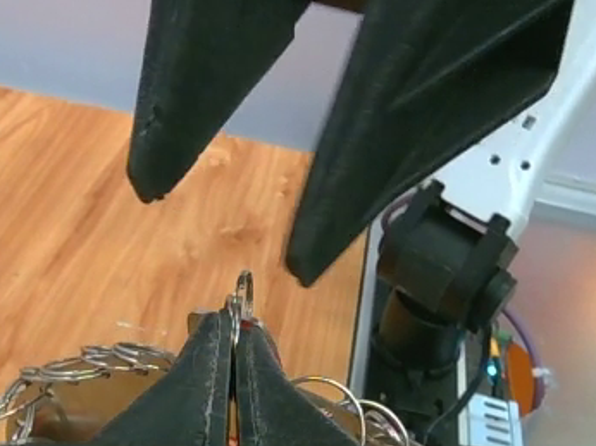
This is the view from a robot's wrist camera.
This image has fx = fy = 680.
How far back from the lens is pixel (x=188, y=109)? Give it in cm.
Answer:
15.1
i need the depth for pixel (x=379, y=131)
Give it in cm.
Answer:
12.5
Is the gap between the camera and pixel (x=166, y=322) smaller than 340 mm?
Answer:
nope
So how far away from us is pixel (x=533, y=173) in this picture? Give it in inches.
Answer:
17.0
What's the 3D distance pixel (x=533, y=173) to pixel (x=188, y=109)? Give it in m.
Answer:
0.327
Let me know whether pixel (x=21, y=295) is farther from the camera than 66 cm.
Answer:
nope
